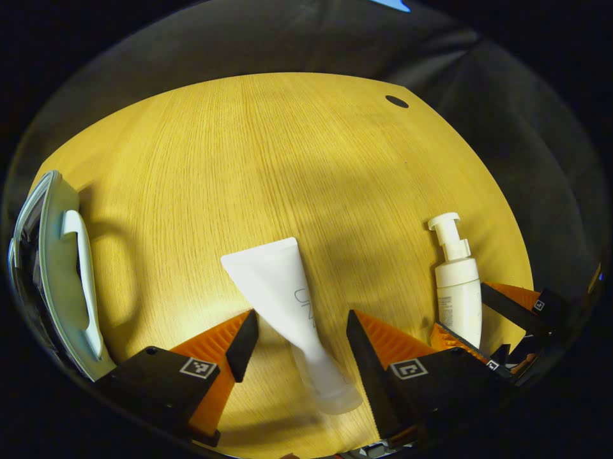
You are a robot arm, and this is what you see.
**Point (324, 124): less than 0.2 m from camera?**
no

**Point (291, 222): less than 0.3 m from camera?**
yes

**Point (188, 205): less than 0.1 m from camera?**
no

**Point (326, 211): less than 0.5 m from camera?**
yes

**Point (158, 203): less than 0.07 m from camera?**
no

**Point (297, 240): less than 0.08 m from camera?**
no

